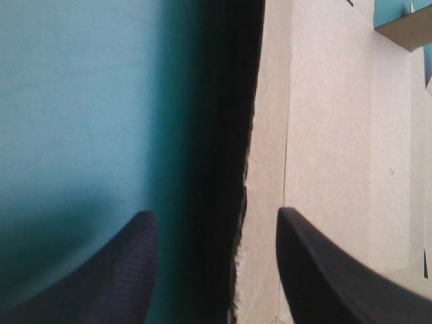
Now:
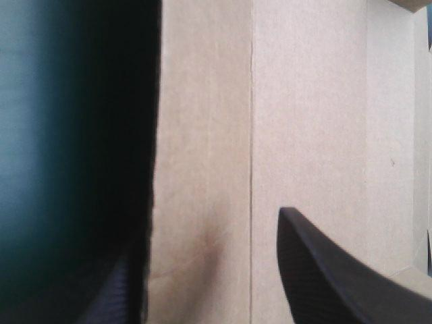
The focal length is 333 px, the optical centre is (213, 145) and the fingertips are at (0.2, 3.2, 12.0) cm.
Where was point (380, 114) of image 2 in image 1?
[382, 129]
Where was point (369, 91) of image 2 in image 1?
[373, 109]
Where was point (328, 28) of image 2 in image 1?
[342, 53]
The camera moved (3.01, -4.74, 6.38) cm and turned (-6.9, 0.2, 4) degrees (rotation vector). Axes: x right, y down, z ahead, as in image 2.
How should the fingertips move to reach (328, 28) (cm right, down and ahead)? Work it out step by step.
Match in image 1: (342, 53)
Lens distortion: small
Without the rotation = (342, 53) rotated by (6.9, -0.2, -4) degrees = (338, -1)
Shift in y = -1 − 28 = -29 px
Pixels from centre = -1 − 145 = -146 px
Depth = (focal length × move down − pixels from centre × move ahead) ÷ shift = (333 × (-4.74) − (-146) × 6.38) ÷ (-29) = (-1578.42 − (-931.48)) ÷ (-29) = -646.94 ÷ (-29) = 22.3 cm
Right of the camera = (x − centre x) × depth ÷ focal length = (328 − 213) × 22.3 ÷ 333 = 7.7 cm
Down from the camera = (y − centre y) × depth ÷ focal length = (28 − 145) × 22.3 ÷ 333 = -7.8 cm
From the fingertips = (right, down, depth) − fingertips = (7.7, -7.8, 22.3) − (0.2, 3.2, 12.0) = (7.5, -11.0, 10.3) cm
Between the fingers? no
